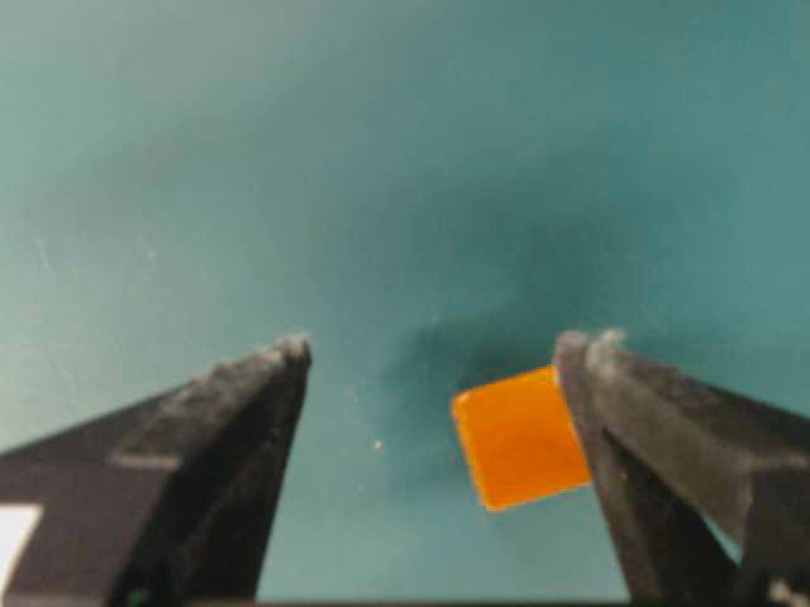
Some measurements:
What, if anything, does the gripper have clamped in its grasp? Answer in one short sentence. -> The gripper isn't clamping anything.
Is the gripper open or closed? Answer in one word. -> Open
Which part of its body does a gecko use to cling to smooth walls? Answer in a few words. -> Its toe pads
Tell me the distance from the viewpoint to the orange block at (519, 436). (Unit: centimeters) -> 15.4 centimetres
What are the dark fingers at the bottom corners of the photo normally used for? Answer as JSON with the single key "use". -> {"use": "grasping and picking up objects"}
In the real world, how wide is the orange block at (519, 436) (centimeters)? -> 2.1 centimetres
